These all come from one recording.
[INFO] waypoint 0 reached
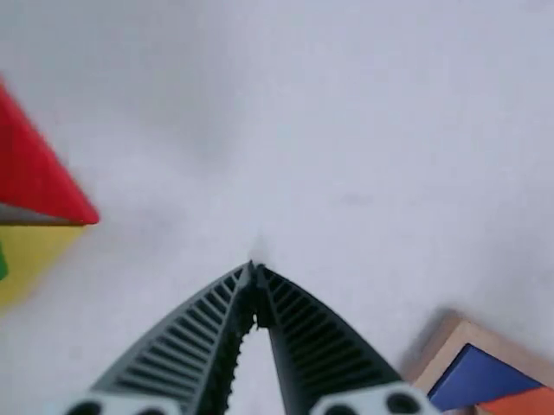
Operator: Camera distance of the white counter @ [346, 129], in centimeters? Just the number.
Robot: 15.1
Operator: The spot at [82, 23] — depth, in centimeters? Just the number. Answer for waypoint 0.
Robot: 13.7
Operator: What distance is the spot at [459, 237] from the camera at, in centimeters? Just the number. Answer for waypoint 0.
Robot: 16.7
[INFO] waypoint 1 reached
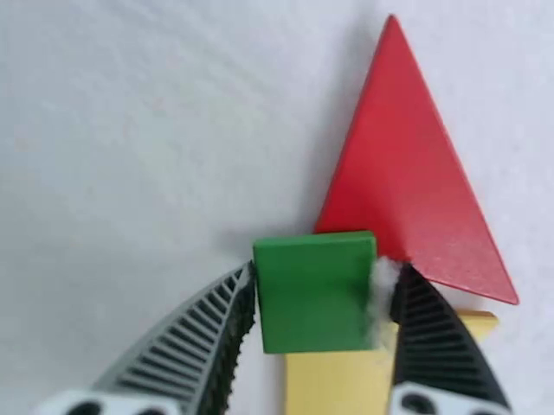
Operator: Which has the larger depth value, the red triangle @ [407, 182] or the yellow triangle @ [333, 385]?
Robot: yellow triangle
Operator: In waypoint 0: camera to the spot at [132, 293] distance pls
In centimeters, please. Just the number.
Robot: 16.9
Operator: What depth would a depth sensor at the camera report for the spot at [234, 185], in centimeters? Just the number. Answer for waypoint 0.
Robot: 15.6
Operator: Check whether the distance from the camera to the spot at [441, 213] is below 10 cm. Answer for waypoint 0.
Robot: No
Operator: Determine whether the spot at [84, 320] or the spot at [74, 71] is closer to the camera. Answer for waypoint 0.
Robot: spot at [74, 71]
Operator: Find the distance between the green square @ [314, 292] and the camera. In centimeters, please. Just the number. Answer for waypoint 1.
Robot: 12.1
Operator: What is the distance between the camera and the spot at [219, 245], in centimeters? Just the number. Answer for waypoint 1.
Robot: 13.1
